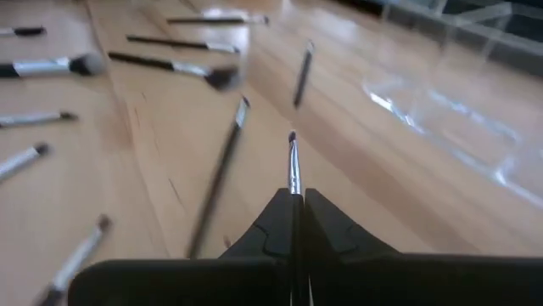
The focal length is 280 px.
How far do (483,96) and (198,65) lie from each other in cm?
28.1

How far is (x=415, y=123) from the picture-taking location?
0.223m

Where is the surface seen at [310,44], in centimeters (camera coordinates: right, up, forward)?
(5.1, 13.5, 33.6)

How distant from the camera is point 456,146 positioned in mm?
203

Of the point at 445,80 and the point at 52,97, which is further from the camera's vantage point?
the point at 445,80

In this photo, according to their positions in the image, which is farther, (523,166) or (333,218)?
(523,166)

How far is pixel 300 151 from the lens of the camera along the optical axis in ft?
0.638

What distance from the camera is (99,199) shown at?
15.9cm

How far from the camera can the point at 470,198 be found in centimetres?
16.8

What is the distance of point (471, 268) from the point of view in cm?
3.5

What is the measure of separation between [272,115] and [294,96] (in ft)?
0.116

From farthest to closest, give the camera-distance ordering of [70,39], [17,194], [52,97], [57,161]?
[70,39], [52,97], [57,161], [17,194]

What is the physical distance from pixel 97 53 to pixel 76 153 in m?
0.172

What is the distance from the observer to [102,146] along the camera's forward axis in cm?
19.2

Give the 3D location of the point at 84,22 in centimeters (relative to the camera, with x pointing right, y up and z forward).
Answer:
(-25.4, 18.2, 37.4)

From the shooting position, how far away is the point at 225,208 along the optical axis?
157 millimetres

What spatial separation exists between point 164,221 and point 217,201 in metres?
0.031

